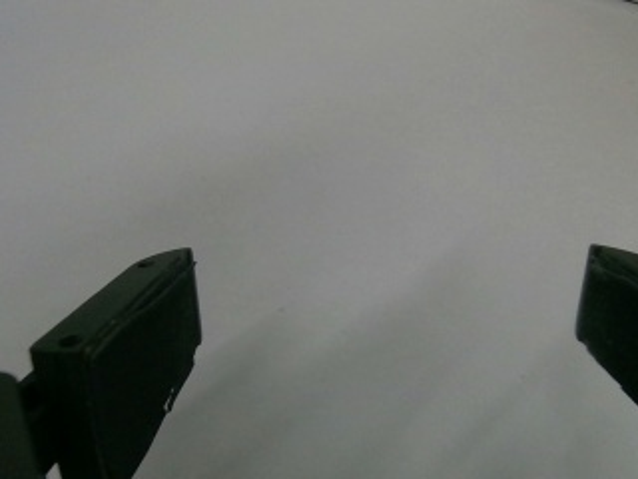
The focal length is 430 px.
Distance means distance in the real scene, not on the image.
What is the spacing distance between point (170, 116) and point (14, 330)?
0.305 ft

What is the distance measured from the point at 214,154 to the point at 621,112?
181 millimetres

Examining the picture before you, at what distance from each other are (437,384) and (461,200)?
0.069 meters

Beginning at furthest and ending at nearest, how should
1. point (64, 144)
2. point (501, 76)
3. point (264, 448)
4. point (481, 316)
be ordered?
point (501, 76)
point (64, 144)
point (481, 316)
point (264, 448)

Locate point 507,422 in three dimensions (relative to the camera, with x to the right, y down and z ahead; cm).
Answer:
(5.2, 5.1, 11.6)

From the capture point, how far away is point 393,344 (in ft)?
0.418

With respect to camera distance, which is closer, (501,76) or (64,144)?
(64,144)

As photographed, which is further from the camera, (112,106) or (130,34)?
(130,34)

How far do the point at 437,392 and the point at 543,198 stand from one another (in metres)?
0.088

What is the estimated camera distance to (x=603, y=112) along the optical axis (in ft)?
0.619

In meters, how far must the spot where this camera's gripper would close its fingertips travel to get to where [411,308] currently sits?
0.030

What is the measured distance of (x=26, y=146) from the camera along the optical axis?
162mm

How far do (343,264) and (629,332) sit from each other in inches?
3.25

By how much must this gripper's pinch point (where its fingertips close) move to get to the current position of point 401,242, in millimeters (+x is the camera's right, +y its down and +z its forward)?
(12, -5, 35)

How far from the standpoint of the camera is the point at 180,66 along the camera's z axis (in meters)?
0.191

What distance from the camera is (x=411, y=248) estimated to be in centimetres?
14.6

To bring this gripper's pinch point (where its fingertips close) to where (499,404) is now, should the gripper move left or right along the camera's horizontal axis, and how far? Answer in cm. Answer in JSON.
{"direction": "right", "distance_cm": 3.4}

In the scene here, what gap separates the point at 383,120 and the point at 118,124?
0.105 m

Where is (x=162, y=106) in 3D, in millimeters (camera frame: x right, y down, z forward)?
(-63, -54, 177)

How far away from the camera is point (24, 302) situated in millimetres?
130

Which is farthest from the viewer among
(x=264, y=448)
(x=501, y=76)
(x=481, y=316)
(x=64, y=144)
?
(x=501, y=76)

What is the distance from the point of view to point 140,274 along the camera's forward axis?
79 millimetres

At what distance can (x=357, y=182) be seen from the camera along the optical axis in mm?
160

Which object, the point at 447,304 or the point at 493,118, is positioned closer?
the point at 447,304

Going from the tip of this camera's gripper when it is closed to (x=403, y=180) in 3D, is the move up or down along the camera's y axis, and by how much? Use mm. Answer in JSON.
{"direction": "up", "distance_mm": 29}

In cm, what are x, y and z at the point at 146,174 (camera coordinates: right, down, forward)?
(-6.2, -2.3, 15.8)

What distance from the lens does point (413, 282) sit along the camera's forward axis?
13.9cm
